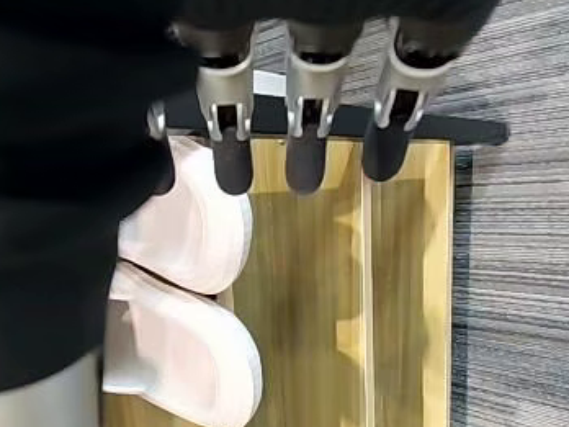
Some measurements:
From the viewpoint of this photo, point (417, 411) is 0.627 meters away.
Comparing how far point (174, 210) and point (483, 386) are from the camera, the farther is point (483, 386).
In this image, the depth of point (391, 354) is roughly 0.630 meters.
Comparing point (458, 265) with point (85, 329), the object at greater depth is point (458, 265).
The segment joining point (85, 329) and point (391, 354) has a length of 0.613 meters.
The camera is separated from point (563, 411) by 0.625 meters.
